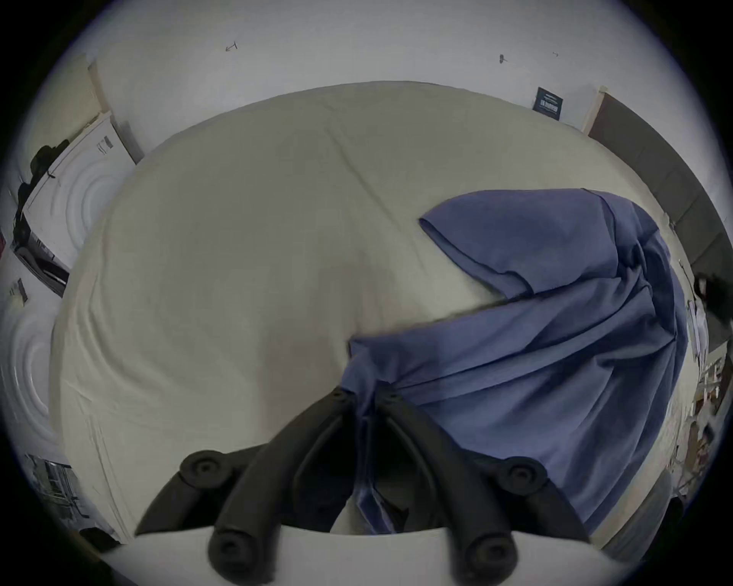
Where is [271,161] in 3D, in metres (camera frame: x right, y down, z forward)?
(-0.113, -0.157, 0.208)

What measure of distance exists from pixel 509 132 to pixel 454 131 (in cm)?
14.9

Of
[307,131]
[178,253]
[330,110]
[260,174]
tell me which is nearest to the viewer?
[178,253]

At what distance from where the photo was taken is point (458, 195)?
166 millimetres

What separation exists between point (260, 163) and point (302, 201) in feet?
0.38

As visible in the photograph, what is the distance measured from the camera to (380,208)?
159 millimetres

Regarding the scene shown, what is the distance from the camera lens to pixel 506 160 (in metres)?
0.20

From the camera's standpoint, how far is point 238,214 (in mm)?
167

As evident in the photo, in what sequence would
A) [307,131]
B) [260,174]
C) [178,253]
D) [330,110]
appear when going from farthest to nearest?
[330,110], [307,131], [260,174], [178,253]

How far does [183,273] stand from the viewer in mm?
149

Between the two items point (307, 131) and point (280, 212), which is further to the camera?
point (307, 131)

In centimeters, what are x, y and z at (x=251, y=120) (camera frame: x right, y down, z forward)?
(-25.8, -38.5, 33.2)

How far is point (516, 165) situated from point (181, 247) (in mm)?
395

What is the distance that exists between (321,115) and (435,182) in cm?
27.4

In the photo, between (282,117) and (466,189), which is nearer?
(466,189)

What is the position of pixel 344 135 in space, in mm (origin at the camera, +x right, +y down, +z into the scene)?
(-29, -202, 228)

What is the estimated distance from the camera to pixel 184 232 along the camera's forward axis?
16.6 centimetres

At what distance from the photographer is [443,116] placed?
0.899ft

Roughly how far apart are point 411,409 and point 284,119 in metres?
0.46

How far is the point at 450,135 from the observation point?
0.23m

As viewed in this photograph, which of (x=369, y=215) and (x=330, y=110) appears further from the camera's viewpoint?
(x=330, y=110)

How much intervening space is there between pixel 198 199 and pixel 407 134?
0.885ft

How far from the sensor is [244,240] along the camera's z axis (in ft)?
0.51
